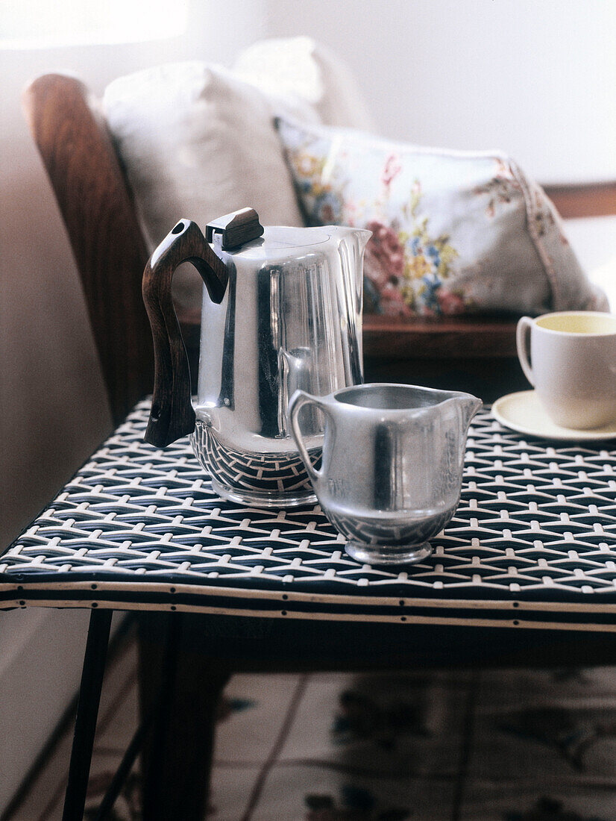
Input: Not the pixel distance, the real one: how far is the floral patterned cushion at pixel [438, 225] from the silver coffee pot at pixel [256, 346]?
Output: 0.406 metres.
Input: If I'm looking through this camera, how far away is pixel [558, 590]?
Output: 0.776 metres.
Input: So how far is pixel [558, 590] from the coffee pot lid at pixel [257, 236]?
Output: 0.329 metres.
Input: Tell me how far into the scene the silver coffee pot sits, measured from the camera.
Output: 0.859 metres.
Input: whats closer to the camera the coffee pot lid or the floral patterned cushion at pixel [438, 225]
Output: The coffee pot lid.
